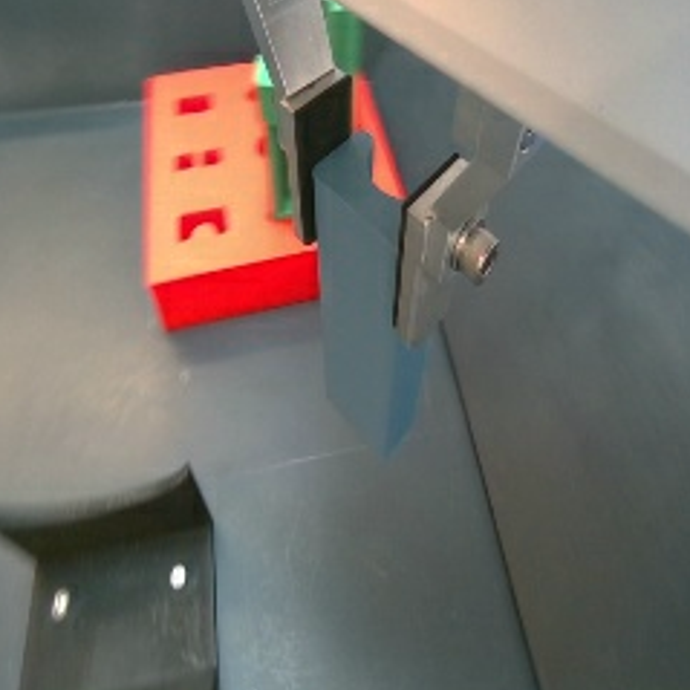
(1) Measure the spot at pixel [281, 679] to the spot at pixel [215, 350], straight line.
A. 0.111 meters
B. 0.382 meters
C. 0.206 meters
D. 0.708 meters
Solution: C
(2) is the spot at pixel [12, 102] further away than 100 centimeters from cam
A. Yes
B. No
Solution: B
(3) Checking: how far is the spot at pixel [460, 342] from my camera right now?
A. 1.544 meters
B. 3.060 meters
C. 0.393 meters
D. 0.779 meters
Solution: C
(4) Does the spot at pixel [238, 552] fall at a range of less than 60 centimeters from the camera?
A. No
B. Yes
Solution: B
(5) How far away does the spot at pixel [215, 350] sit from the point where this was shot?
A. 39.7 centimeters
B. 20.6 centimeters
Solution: A
